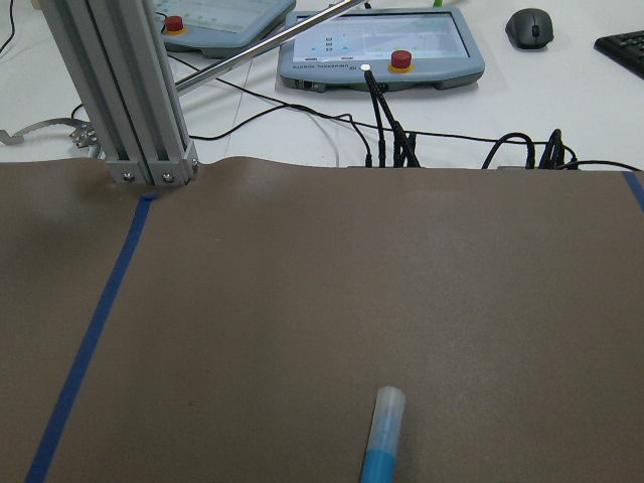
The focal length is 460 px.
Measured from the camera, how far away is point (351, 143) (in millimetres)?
600

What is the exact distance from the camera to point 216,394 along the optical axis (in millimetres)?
272

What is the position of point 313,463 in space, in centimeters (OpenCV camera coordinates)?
(-0.5, 11.9, 24.6)

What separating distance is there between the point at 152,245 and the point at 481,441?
0.259 metres

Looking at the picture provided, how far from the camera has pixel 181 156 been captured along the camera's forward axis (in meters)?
0.369

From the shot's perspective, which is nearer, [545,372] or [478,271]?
[545,372]

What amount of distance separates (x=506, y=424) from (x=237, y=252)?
0.686 feet

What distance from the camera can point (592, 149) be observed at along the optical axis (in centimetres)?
58.3

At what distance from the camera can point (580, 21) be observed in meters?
0.827

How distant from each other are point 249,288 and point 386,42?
1.797ft

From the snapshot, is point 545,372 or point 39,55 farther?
point 39,55

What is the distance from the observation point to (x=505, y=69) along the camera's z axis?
2.347 feet

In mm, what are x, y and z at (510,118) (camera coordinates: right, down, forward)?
(256, -165, 630)

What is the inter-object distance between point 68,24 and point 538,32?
711 mm

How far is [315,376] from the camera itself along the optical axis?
279mm

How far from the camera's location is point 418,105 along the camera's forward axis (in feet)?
2.148

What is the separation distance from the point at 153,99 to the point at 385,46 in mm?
481

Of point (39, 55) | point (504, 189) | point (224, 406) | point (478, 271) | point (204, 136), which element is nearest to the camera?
point (224, 406)

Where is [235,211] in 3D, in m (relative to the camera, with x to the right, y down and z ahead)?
(-0.069, -0.023, 0.373)

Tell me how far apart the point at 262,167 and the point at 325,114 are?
27.3 cm

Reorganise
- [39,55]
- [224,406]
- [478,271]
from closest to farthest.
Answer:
1. [224,406]
2. [478,271]
3. [39,55]

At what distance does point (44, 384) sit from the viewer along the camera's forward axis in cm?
27.8
